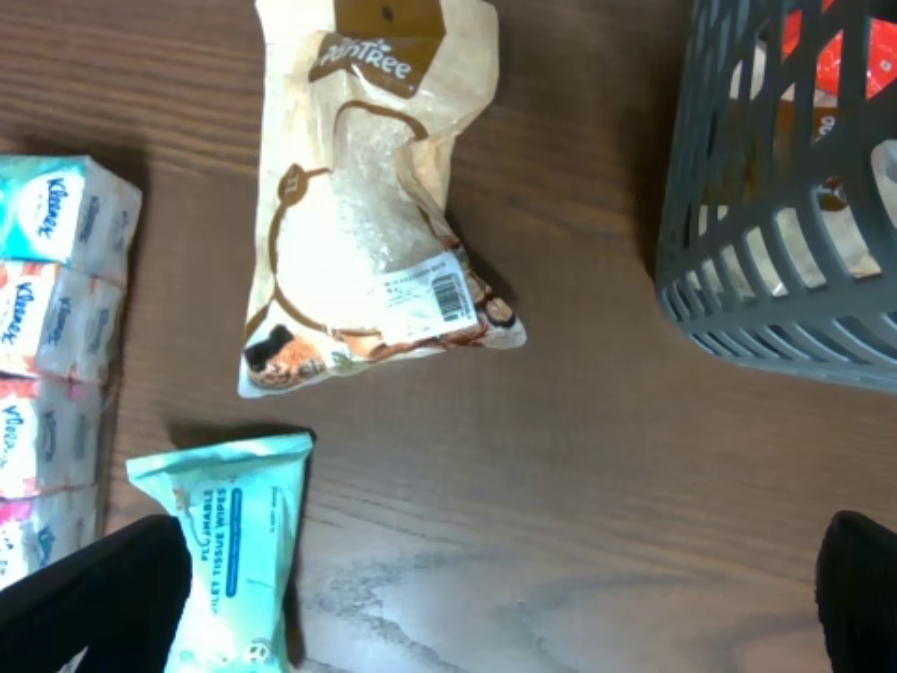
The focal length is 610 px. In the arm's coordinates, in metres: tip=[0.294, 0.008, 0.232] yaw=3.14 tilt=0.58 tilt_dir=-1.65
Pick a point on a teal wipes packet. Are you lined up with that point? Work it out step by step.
Teal wipes packet: pixel (228, 485)
Going straight down, the gripper lands at: (449, 452)
Offset right in the picture ≈ -0.108 m
Offset up in the picture ≈ -0.014 m
Picture right, in the arm's axes = (cos(yaw), sin(yaw)) = (cos(3.14), sin(3.14)) = (-1.000, 0.002)
Picture up, in the arm's axes = (-sin(yaw), cos(yaw)) = (-0.002, -1.000)
Move = offset right × picture right + offset up × picture up = -0.108 × (-1.000, 0.002) + (-0.014) × (-0.002, -1.000) = (0.108, 0.014) m
New position = tip + move = (0.294, 0.008) + (0.108, 0.014) = (0.402, 0.022) m
Distance to move = √(0.108² + 0.014²) = 0.109 m
Lined up (within 0.02 m)? 0.109 ≥ 0.02, so no
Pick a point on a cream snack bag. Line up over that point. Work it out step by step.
Cream snack bag: pixel (369, 292)
Going straight down, the gripper lands at: (449, 452)
Offset right in the picture ≈ -0.043 m
Offset up in the picture ≈ 0.084 m
Picture right, in the arm's axes = (cos(yaw), sin(yaw)) = (cos(3.14), sin(3.14)) = (-1.000, 0.002)
Picture up, in the arm's axes = (-sin(yaw), cos(yaw)) = (-0.002, -1.000)
Move = offset right × picture right + offset up × picture up = -0.043 × (-1.000, 0.002) + 0.084 × (-0.002, -1.000) = (0.043, -0.084) m
New position = tip + move = (0.294, 0.008) + (0.043, -0.084) = (0.337, -0.076) m
Distance to move = √(0.043² + (-0.084)²) = 0.094 m
Already lined up (within 0.02 m)? 0.094 ≥ 0.02, so no
